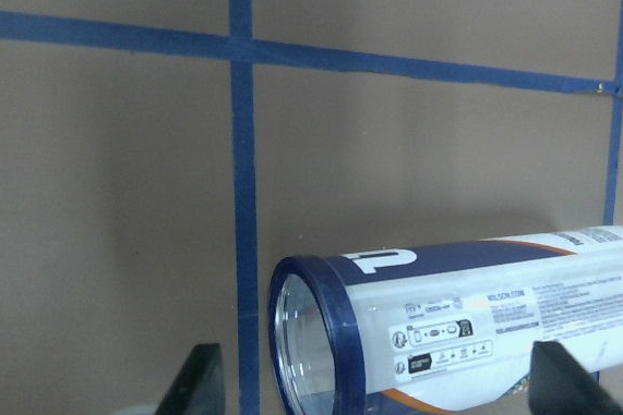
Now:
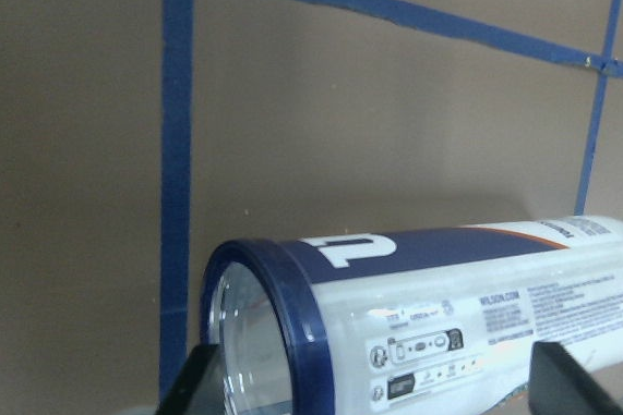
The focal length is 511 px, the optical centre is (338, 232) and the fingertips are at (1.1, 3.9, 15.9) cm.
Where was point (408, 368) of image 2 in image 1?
[424, 349]
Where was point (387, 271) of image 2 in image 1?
[408, 275]
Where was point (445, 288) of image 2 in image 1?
[456, 287]
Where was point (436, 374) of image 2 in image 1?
[450, 355]
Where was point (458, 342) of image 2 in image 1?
[468, 330]
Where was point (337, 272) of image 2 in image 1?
[366, 277]
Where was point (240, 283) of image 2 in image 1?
[298, 290]
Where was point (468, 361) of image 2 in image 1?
[478, 346]
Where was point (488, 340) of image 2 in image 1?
[495, 329]
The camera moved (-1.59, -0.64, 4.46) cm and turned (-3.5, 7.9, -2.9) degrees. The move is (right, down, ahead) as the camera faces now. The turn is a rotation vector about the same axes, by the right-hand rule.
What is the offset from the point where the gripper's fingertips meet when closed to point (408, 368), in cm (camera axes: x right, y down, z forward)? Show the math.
Match in image 1: (424, 349)
Lens distortion: small
Corrected for the turn = (424, 349) rotated by (3.5, -7.9, 2.9) degrees = (347, 318)
Shift in x = 347 - 408 = -61 px
Pixels from centre = 347 - 338 = 9 px
Depth = (focal length · move right - pixels from centre · move ahead) / shift = (511 · (-1.59) - 9 · 4.46) / (-61) = (-812.49 - 40.14) / (-61) = -852.63 / (-61) = 14.0 cm
Right of the camera = (x - centre x) · depth / focal length = (408 - 338) · 14.0 / 511 = 1.9 cm
Down from the camera = (y - centre y) · depth / focal length = (368 - 232) · 14.0 / 511 = 3.7 cm
Offset = (right, down, depth) - fingertips = (1.9, 3.7, 14.0) - (1.1, 3.9, 15.9) = (0.8, -0.2, -1.9) cm
Between the fingers? yes
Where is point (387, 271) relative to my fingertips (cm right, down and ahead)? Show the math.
Match in image 1: (408, 275)
Lens distortion: small
Corrected for the turn = (408, 275) rotated by (3.5, -7.9, 2.9) degrees = (336, 245)
Shift in x = 336 - 387 = -51 px
Pixels from centre = 336 - 338 = -2 px
Depth = (focal length · move right - pixels from centre · move ahead) / shift = (511 · (-1.59) - (-2) · 4.46) / (-51) = (-812.49 - (-8.92)) / (-51) = -803.57 / (-51) = 15.8 cm
Right of the camera = (x - centre x) · depth / focal length = (387 - 338) · 15.8 / 511 = 1.5 cm
Down from the camera = (y - centre y) · depth / focal length = (271 - 232) · 15.8 / 511 = 1.2 cm
Offset = (right, down, depth) - fingertips = (1.5, 1.2, 15.8) - (1.1, 3.9, 15.9) = (0.4, -2.7, -0.1) cm
Between the fingers? no
